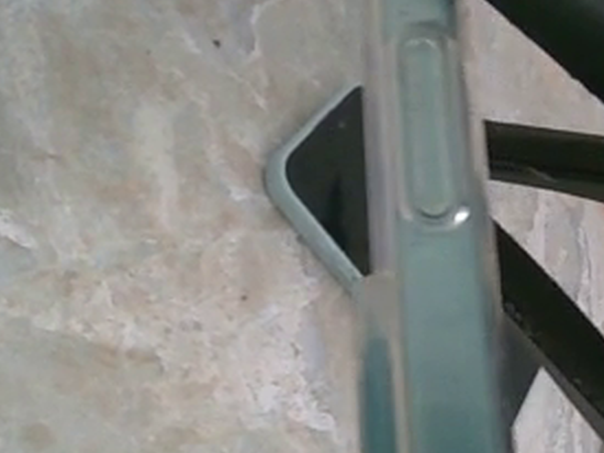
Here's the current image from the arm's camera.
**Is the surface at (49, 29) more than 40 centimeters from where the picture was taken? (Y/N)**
N

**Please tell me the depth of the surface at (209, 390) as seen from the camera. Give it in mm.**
The surface at (209, 390) sits 282 millimeters from the camera.

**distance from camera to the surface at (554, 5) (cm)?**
The range from the camera to the surface at (554, 5) is 7.3 centimeters.

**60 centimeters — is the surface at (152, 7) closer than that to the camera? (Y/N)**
Y

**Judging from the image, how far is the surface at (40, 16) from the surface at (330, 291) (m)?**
The distance separating the surface at (40, 16) and the surface at (330, 291) is roughly 0.135 meters.

